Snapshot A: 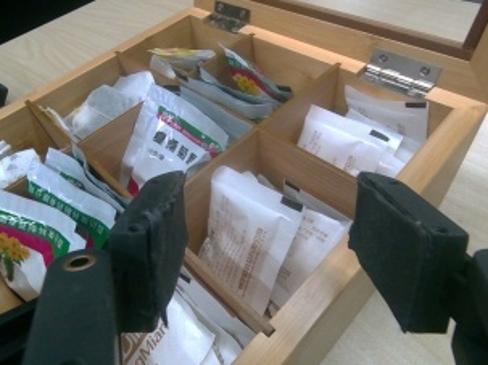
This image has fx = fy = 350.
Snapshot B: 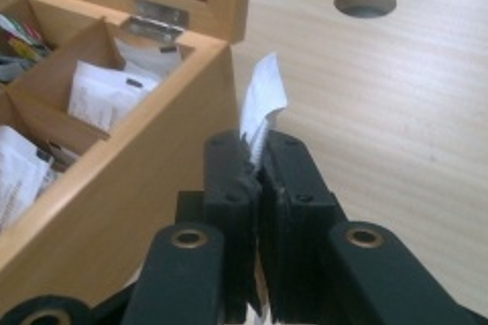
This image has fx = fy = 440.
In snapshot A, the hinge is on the right.
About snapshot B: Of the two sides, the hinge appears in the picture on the left.
